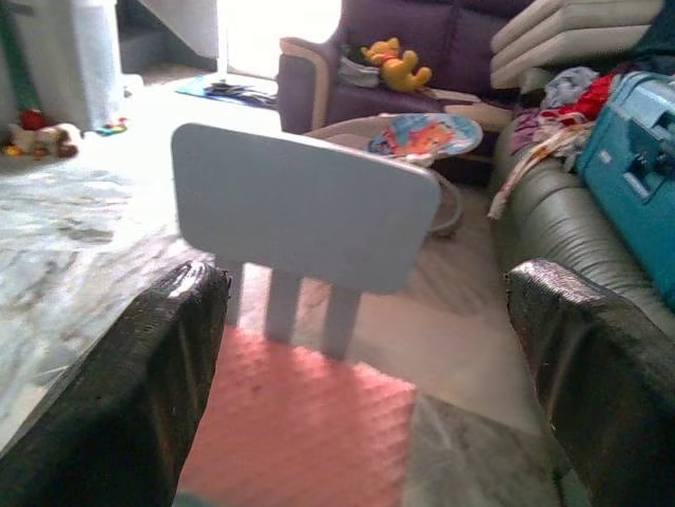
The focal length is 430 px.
point x=442, y=430 camera range ... 95.7 cm.
the pillow at x=307, y=433 camera range ... 52.1 cm.
point x=196, y=244 camera range ... 61.3 cm.
point x=571, y=117 camera range ... 123.8 cm.
